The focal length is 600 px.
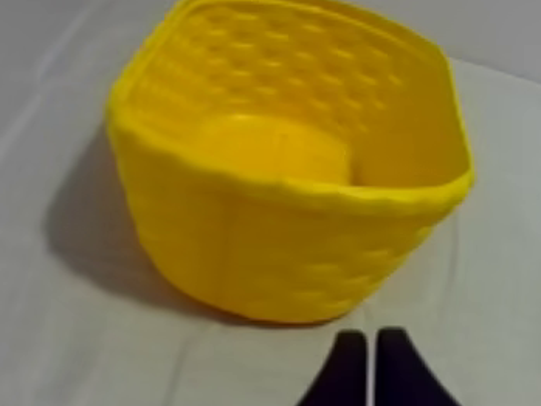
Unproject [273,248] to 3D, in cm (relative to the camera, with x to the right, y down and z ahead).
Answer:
(0.2, 2.2, 28.6)

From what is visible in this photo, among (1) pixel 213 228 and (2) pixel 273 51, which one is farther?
(2) pixel 273 51

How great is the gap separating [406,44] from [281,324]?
0.23 m

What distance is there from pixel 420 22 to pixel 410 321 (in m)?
0.41

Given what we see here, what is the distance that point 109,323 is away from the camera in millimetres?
329

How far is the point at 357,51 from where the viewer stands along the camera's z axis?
0.45 m

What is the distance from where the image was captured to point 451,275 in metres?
0.41

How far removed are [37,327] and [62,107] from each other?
0.22 m

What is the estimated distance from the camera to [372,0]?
2.131ft

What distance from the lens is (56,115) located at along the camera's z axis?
1.532 ft

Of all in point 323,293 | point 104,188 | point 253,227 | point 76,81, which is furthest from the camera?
point 76,81

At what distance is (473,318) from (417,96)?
0.526ft

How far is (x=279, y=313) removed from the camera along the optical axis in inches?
13.05

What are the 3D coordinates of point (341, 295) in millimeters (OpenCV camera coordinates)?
(39, 51, 328)

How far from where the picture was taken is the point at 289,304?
0.32m

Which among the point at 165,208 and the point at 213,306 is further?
the point at 213,306

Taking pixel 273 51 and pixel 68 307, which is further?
pixel 273 51

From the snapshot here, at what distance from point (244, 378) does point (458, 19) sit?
50.8 cm

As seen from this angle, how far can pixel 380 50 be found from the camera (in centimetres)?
43.8

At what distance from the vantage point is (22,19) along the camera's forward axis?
0.58m

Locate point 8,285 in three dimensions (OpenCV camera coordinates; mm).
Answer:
(-160, 47, 336)

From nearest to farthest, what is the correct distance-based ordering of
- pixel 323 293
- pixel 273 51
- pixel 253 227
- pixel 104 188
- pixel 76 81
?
pixel 253 227 < pixel 323 293 < pixel 104 188 < pixel 273 51 < pixel 76 81
